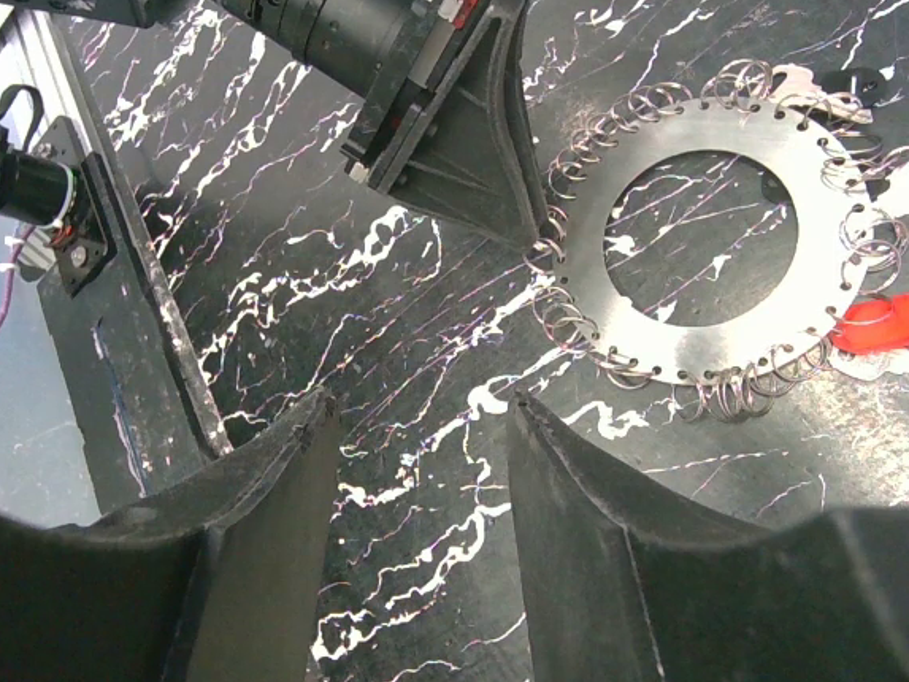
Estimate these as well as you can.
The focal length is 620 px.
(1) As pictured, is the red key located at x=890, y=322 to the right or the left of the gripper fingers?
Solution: right
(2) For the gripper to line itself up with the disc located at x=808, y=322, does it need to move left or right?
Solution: right
